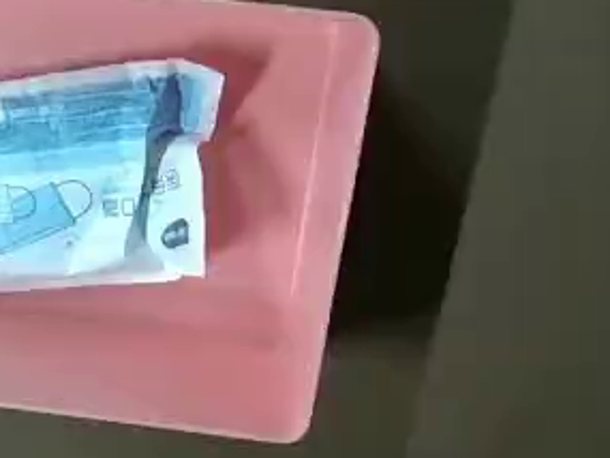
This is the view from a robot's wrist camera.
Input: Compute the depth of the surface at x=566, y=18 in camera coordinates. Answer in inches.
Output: 20.0 in
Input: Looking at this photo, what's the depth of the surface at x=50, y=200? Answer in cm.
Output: 49.7 cm
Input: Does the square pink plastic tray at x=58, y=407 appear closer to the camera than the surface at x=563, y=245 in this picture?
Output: yep
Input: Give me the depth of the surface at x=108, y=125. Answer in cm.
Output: 48.5 cm
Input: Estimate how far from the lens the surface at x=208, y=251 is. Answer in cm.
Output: 54.4 cm
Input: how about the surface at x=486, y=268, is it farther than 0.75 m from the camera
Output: nope
